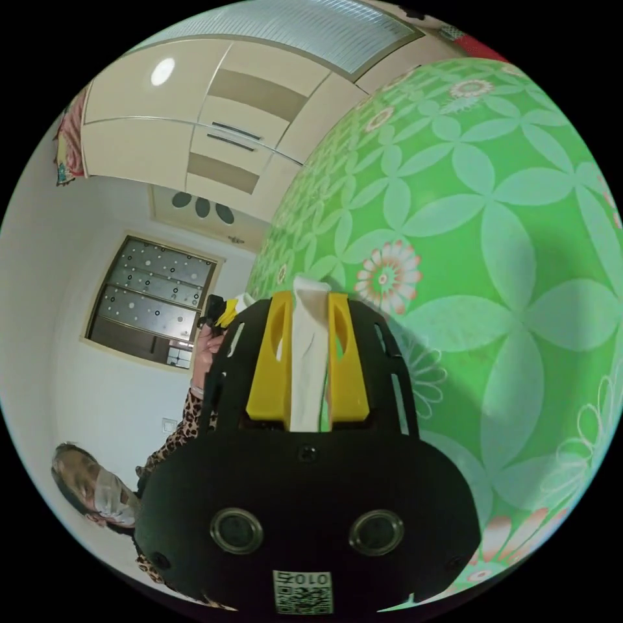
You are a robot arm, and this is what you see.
The distance separating the surface at (386, 186) and the surface at (245, 263) is roughly 243 cm.
Along the camera's viewing axis, the surface at (240, 278) is 222 cm out.
Along the camera's viewing axis, the surface at (343, 416) is 6 cm out.
From the viewpoint of this photo, the surface at (234, 250) is 221 cm away.
